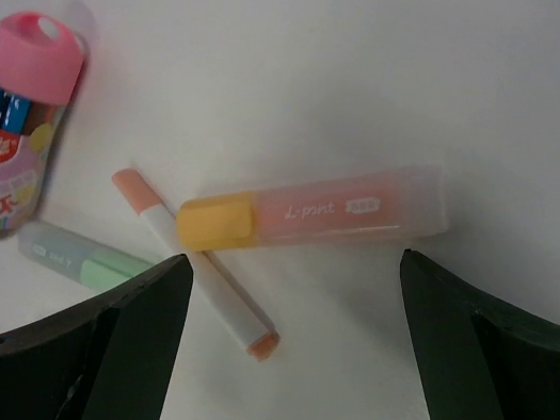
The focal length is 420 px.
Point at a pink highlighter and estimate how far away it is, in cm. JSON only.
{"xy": [397, 204], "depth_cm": 14.6}
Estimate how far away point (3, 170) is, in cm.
23.2
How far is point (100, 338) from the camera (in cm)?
8.5
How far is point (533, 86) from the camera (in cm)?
13.1
